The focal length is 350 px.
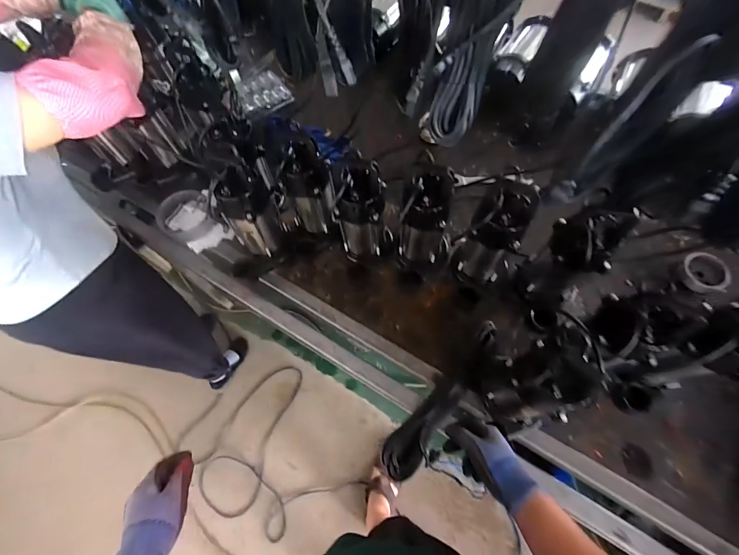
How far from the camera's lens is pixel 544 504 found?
1.549 ft

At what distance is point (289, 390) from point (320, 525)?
1.635ft

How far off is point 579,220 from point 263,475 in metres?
1.38

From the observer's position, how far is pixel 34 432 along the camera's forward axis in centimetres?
147.3

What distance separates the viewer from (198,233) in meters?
0.88

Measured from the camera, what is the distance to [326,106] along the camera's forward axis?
3.324ft

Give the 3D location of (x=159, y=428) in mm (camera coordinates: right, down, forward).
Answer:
(-853, 613, 1413)

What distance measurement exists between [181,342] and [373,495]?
85.1cm

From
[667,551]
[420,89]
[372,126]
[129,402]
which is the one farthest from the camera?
[129,402]

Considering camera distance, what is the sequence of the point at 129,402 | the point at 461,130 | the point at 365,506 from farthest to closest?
1. the point at 129,402
2. the point at 365,506
3. the point at 461,130

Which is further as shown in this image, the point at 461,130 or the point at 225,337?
the point at 225,337

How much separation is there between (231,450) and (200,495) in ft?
0.59

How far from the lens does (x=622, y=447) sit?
662 millimetres

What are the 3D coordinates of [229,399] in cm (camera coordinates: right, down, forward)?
(-58.3, 50.9, 145.1)

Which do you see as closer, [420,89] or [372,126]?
[420,89]

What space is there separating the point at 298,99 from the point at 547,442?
3.577 ft

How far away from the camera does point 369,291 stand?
0.83 meters

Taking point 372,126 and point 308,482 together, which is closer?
point 372,126

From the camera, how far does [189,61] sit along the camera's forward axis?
2.413 feet

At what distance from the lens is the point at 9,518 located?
1437mm

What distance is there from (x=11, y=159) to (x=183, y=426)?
120.7 cm

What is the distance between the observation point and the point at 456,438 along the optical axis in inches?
22.21

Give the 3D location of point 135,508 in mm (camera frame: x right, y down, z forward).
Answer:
(-300, 296, 445)
